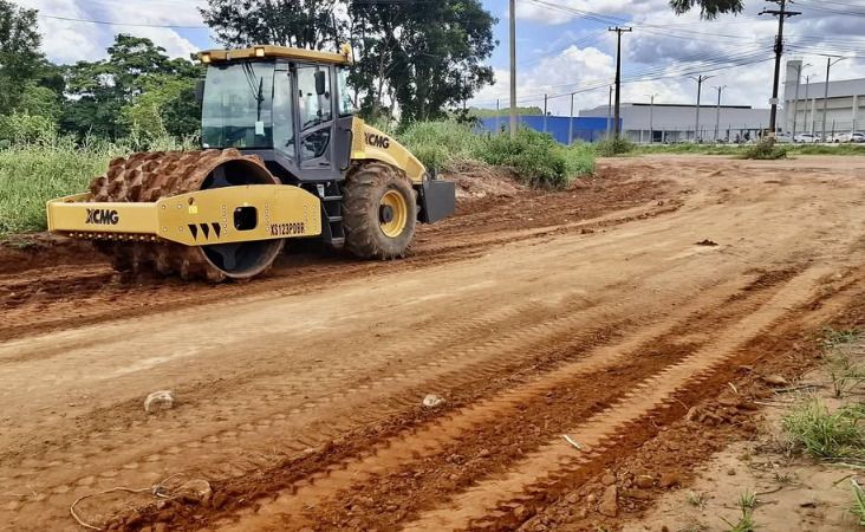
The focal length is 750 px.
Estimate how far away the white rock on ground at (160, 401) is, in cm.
437.5
